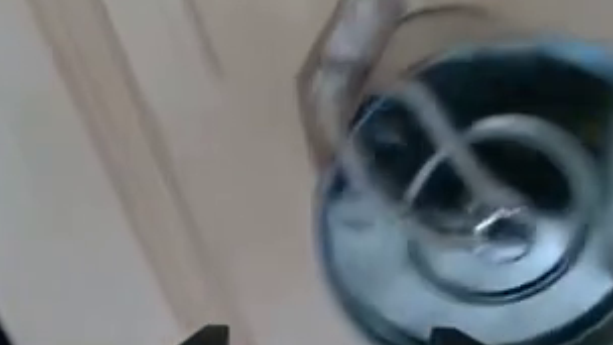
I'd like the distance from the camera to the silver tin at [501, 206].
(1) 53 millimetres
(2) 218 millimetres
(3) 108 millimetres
(2) 218 millimetres
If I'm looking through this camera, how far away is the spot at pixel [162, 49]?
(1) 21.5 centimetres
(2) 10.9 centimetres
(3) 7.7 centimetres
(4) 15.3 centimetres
(1) 21.5 centimetres
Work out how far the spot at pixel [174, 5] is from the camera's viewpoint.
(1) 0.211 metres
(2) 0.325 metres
(1) 0.211 metres
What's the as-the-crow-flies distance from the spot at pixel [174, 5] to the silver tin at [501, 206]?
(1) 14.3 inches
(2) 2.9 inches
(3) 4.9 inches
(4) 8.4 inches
(3) 4.9 inches
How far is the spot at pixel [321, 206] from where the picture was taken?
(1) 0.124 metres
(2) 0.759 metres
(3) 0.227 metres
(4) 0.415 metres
(3) 0.227 metres
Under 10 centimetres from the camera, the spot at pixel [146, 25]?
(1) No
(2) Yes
(1) No
